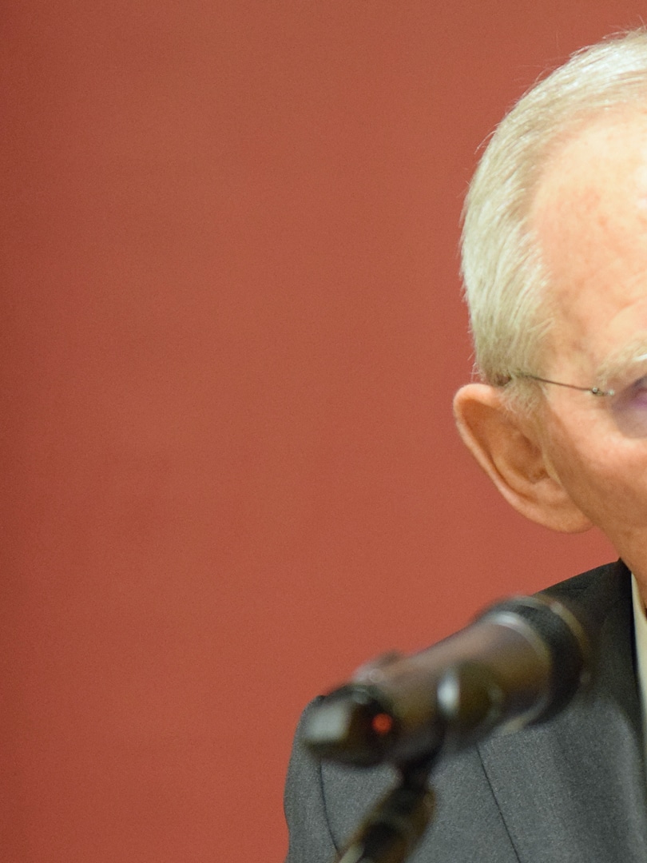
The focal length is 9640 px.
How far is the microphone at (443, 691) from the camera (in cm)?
320.0
